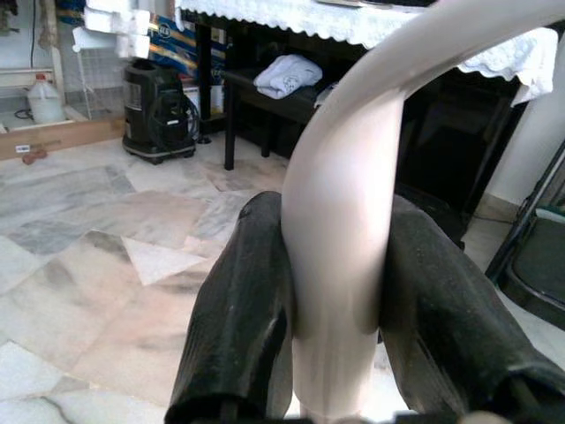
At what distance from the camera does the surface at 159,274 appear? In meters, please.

The surface at 159,274 sits about 1.035 meters away.

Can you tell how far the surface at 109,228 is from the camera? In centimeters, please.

118.7 centimeters.

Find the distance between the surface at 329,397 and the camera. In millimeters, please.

The depth is 88 millimeters.

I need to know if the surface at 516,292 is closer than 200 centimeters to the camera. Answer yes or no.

Yes.

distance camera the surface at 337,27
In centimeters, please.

117.0 centimeters.

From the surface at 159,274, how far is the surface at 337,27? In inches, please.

approx 37.8 inches

